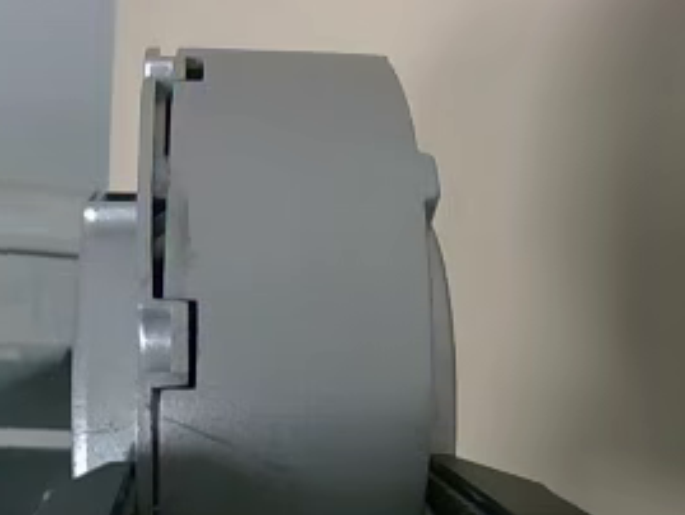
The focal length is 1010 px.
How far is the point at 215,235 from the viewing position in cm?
9.2

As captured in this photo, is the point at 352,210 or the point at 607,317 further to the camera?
the point at 607,317

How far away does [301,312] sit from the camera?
9.0cm

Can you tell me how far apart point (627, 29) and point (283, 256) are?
0.142m

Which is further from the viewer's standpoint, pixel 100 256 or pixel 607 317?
pixel 607 317

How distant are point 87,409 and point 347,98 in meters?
0.042

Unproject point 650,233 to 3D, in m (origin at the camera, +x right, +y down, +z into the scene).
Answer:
(0.056, -0.004, 0.201)

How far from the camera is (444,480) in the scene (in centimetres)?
8.9

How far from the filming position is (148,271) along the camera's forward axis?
9.2 centimetres

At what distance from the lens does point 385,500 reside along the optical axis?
8.8 centimetres

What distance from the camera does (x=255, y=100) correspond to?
0.105 meters

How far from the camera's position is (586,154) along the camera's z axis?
0.221 metres

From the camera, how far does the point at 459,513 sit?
8.3cm

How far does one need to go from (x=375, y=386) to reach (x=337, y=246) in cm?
1.4

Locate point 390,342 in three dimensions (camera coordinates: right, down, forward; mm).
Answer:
(4, 8, 90)

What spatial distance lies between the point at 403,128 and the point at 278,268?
0.075ft
